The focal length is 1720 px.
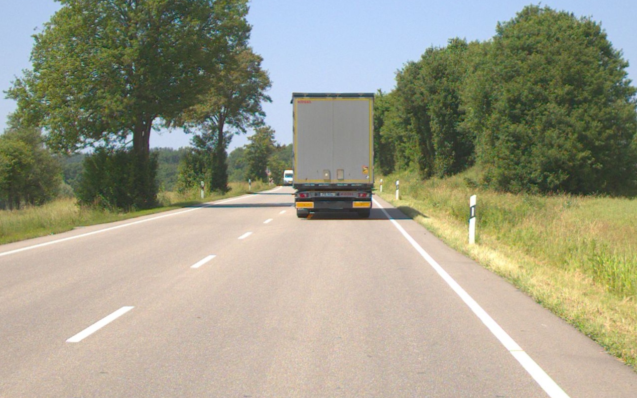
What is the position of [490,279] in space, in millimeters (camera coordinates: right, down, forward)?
(2437, 1136, 24336)

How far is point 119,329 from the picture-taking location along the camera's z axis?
16.6 m

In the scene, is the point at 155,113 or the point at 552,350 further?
the point at 155,113

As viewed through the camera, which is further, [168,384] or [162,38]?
[162,38]

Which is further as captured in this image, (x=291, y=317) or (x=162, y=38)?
(x=162, y=38)

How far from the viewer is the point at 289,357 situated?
14.1m

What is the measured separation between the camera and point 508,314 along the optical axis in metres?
18.4

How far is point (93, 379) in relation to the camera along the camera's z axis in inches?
496

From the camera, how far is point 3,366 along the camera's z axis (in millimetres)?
13481

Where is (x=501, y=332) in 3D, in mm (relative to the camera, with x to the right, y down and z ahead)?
(1741, 1260, 16356)

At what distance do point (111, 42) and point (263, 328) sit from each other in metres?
60.6

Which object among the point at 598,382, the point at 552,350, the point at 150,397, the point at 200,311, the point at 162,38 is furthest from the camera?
the point at 162,38

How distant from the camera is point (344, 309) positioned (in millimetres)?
19047

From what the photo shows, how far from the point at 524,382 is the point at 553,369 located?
0.87 meters

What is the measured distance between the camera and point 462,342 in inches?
607

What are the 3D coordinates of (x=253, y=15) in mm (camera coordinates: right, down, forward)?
(-2847, -7986, 75446)

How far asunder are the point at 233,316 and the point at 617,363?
5.36 m

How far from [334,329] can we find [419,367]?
3180mm

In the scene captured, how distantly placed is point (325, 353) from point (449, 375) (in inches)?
68.0

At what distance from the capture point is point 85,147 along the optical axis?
7782 centimetres

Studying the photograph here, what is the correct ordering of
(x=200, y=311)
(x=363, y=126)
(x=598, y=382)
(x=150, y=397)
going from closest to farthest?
(x=150, y=397) < (x=598, y=382) < (x=200, y=311) < (x=363, y=126)

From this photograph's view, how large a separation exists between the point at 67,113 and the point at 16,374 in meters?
65.9

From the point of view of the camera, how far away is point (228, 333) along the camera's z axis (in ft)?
53.2
